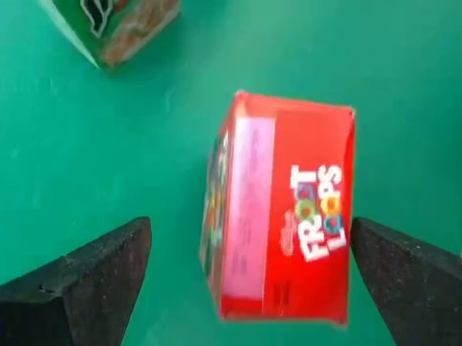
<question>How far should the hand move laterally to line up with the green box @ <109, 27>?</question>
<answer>74 mm left</answer>
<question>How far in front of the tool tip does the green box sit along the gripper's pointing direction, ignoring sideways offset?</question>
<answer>92 mm</answer>
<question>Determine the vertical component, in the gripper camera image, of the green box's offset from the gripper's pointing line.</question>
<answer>74 mm up</answer>
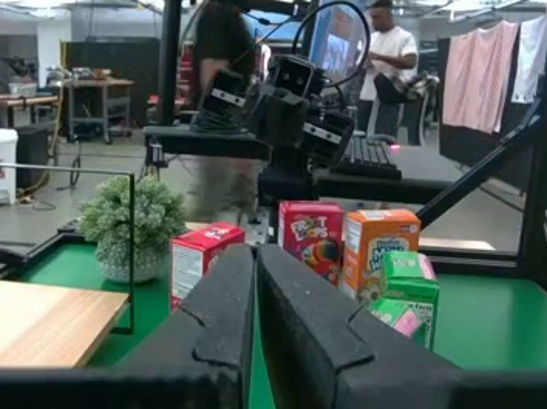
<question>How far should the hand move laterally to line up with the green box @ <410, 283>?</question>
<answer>148 mm right</answer>
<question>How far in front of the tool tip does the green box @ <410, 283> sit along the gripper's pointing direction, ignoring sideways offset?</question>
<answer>248 mm</answer>
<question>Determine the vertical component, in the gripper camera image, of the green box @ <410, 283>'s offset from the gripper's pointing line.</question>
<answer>159 mm down</answer>
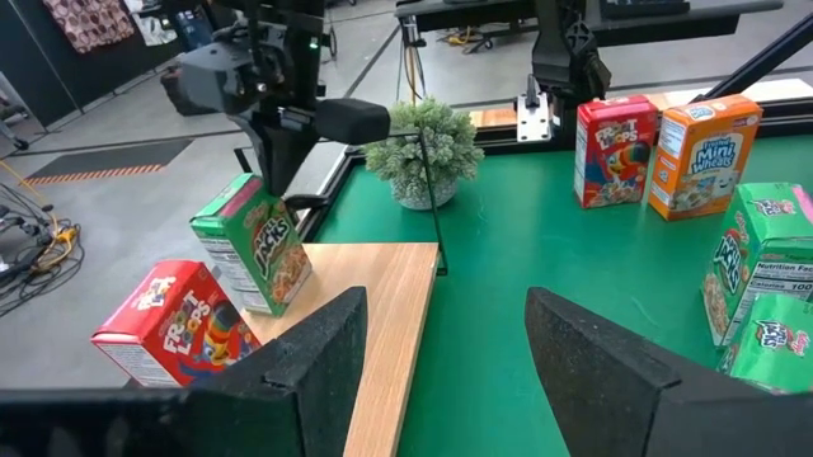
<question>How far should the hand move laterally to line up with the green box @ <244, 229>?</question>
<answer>154 mm left</answer>
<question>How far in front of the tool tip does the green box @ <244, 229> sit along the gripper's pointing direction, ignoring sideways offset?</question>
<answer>237 mm</answer>
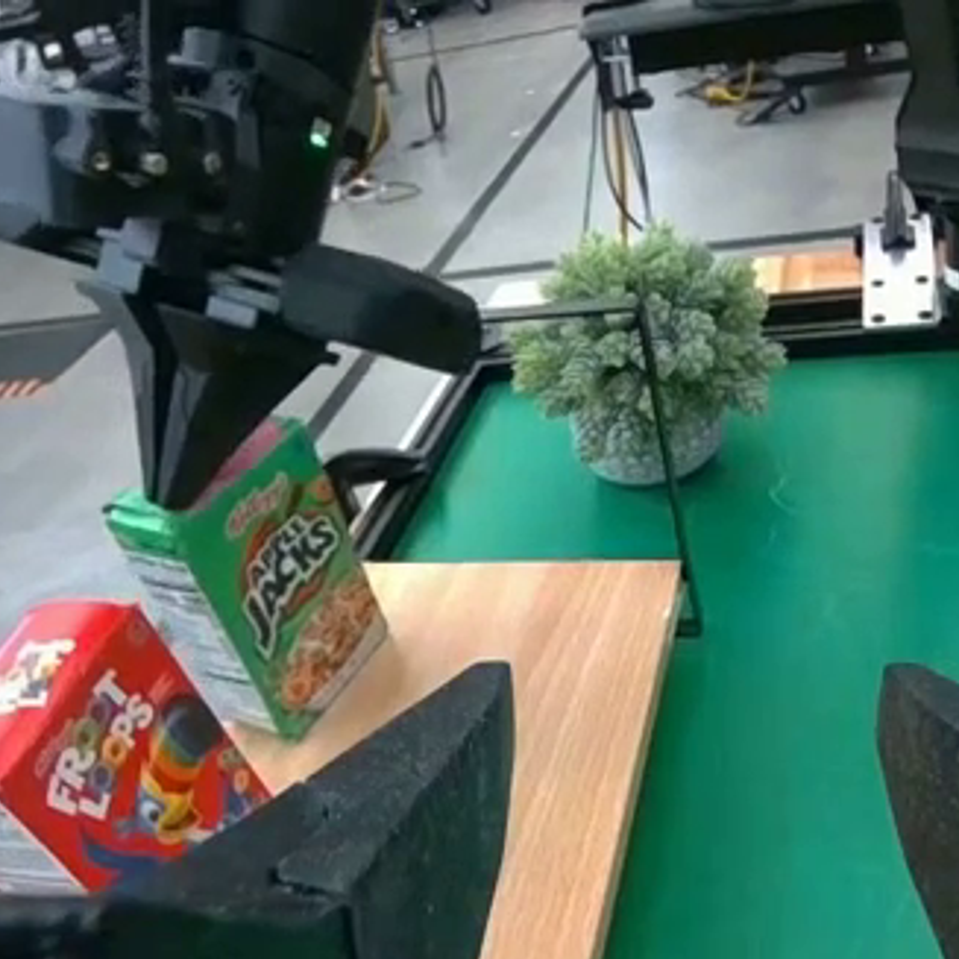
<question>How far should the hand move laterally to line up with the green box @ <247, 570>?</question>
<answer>152 mm left</answer>
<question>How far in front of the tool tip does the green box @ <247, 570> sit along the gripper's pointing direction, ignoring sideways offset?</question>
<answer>244 mm</answer>
